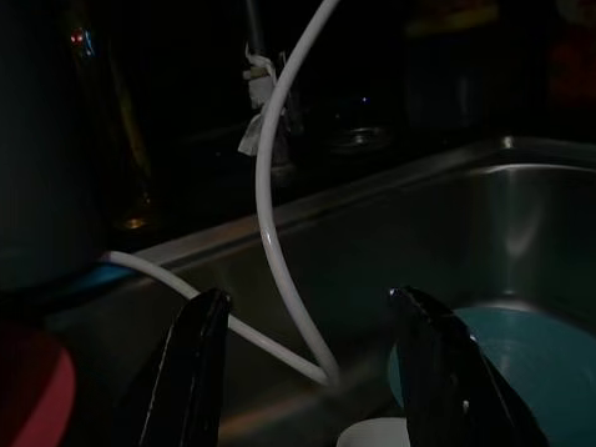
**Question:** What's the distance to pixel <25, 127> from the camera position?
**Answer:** About 33.8 cm.

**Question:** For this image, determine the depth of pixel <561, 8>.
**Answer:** About 53.1 cm.

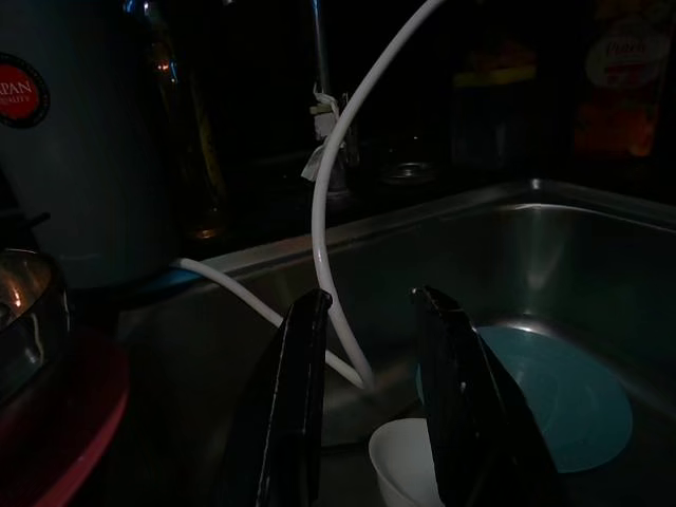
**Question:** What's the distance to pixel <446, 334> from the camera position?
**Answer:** About 8.3 cm.

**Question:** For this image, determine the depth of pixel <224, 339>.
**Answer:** About 41.2 cm.

